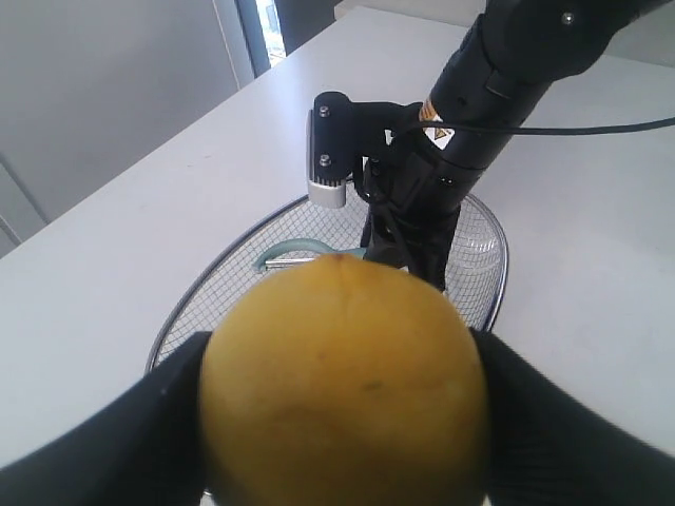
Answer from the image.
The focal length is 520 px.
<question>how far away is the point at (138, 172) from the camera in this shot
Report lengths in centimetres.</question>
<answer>66.9 cm.</answer>
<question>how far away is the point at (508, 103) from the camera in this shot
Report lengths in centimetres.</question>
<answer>26.8 cm.</answer>
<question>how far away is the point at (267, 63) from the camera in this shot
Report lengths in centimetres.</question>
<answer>103.6 cm.</answer>
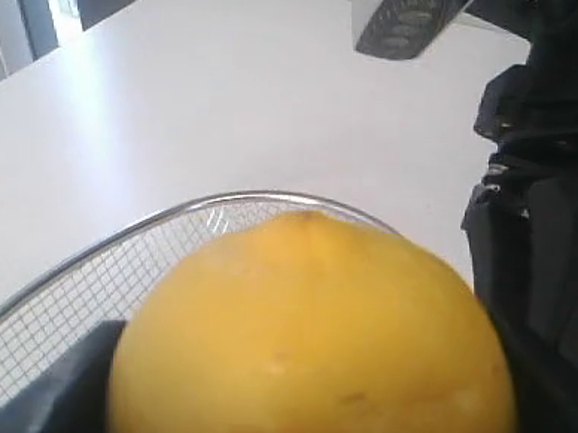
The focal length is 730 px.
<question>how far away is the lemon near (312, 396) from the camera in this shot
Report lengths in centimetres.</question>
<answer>8.3 cm.</answer>
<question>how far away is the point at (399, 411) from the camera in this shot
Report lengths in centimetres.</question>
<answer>8.5 cm.</answer>
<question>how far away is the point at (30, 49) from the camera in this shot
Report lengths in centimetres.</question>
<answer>95.8 cm.</answer>
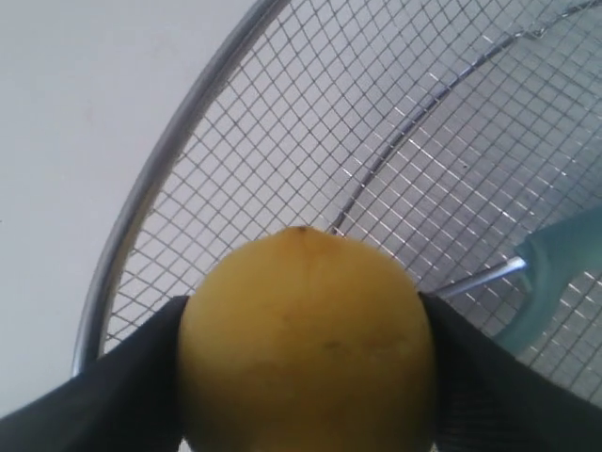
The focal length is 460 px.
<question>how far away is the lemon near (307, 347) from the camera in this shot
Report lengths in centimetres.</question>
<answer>8.2 cm.</answer>
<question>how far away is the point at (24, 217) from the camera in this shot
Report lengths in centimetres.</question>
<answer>22.3 cm.</answer>
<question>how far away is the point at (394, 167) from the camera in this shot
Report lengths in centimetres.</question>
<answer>18.2 cm.</answer>
